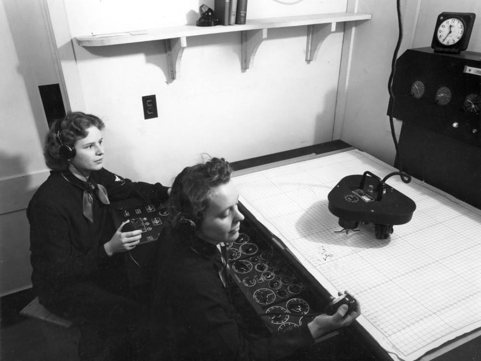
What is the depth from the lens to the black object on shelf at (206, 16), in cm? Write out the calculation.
Edge pixels: (204, 4), (204, 26)
Actual size parallel to the image plane: about 9.3 cm
Size in pixels = 26 - 4 = 22 px
Focal length: about 390 px
Distance from the camera = focal length * actual size / size in pixels = 390 * 9.3 / 22 = 164.9 cm
